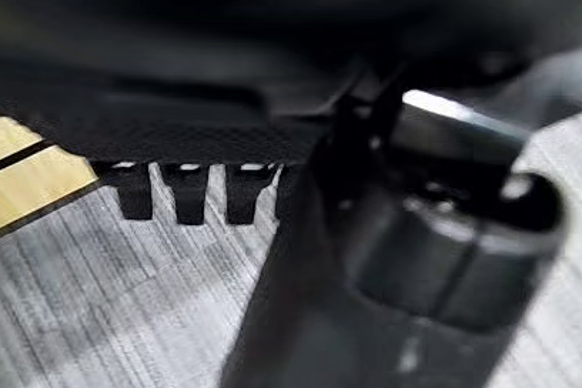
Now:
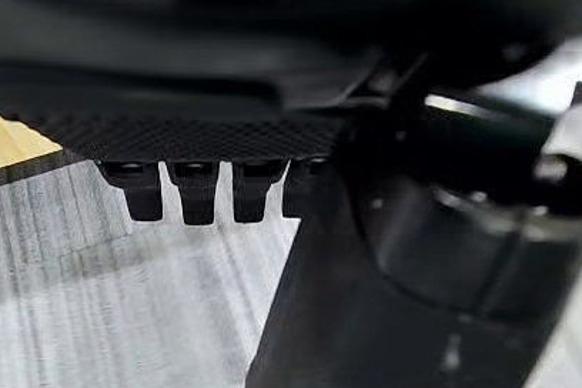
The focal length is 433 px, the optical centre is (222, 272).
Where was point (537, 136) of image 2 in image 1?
on the gripper
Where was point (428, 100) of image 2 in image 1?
moved
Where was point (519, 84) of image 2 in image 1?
moved
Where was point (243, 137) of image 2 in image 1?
on the gripper
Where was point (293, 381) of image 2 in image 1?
on the gripper
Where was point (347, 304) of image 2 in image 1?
on the gripper
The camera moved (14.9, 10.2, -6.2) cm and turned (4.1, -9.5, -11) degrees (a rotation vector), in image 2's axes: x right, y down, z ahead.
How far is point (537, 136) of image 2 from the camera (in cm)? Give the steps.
Match in image 1: it moves with the camera, so can't triangulate
Depth by eye ≈ 4.3 cm
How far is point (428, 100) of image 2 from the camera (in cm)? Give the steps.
Match in image 1: it moved, so can't triangulate
Depth by eye ≈ 4.5 cm
